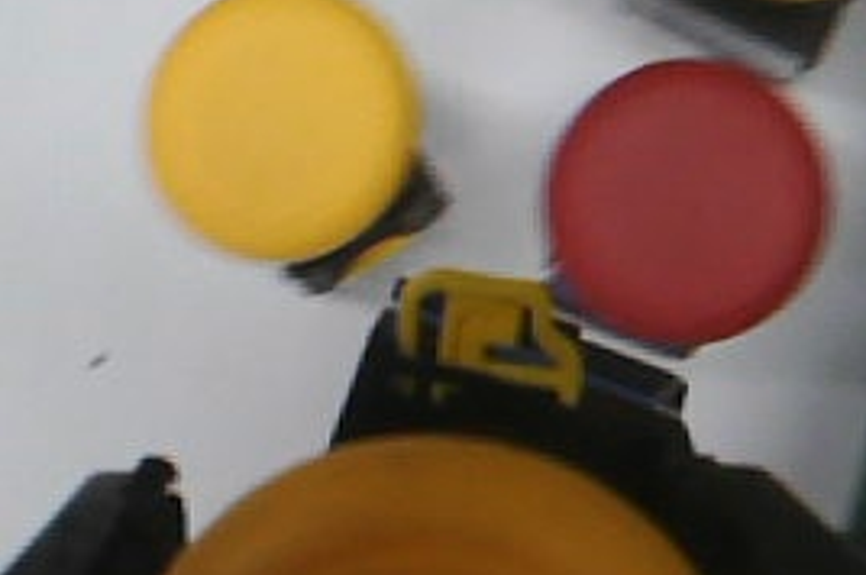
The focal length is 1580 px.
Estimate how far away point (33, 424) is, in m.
0.29
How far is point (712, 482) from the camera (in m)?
0.12
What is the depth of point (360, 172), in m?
0.21
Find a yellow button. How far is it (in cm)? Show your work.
Location: (285, 92)
Endpoints: (150, 121), (418, 121)
Size in pixels = 418 - 150 = 268 px
True size ≈ 3.7 cm
Distance from the camera = focal length × true size / size in pixels = 1580 × 3.7 / 268 = 21.8 cm
